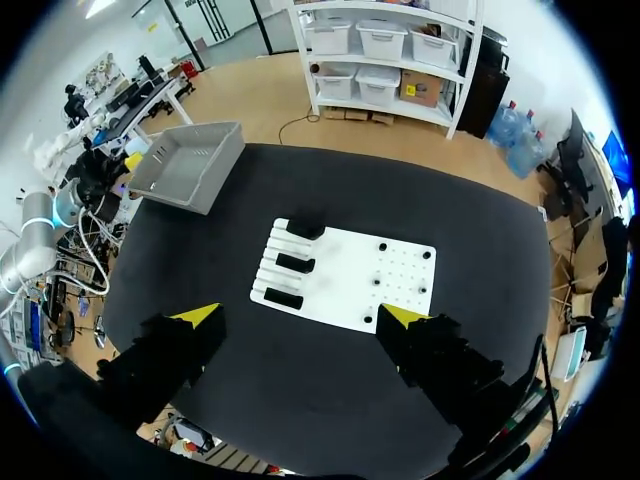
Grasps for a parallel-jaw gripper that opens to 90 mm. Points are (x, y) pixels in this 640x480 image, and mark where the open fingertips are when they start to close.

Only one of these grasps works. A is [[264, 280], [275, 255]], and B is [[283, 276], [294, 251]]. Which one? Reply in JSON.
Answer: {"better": "B", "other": "slips"}

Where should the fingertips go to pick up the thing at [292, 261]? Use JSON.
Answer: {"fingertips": [[293, 277], [301, 254]]}

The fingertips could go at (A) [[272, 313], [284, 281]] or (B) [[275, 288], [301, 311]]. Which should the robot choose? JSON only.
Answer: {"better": "A", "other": "too_narrow"}

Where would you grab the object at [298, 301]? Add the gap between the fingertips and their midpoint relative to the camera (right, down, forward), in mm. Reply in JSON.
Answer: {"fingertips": [[283, 311], [290, 287]], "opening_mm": 41, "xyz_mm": [-33, 106, 326]}

